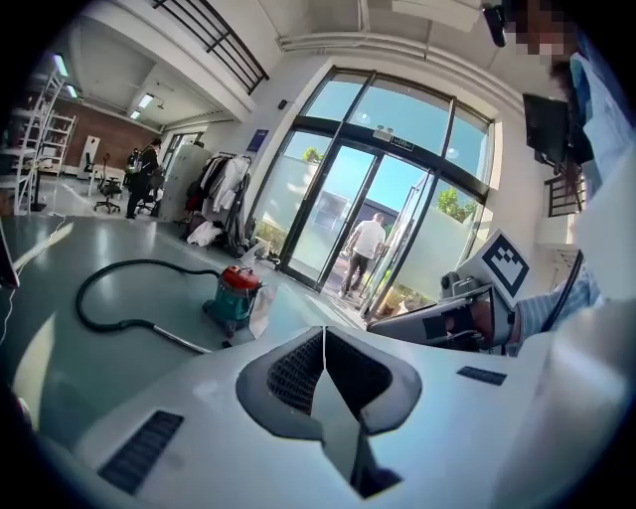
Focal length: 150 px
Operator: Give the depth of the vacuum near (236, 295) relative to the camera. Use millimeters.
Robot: approx. 898mm
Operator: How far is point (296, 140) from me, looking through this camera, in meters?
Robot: approx. 2.354m
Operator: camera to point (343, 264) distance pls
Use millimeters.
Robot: approx. 2578mm
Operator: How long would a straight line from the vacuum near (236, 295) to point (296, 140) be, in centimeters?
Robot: approx. 276.9cm
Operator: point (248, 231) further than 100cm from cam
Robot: yes
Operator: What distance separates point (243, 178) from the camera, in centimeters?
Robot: approx. 200.9cm
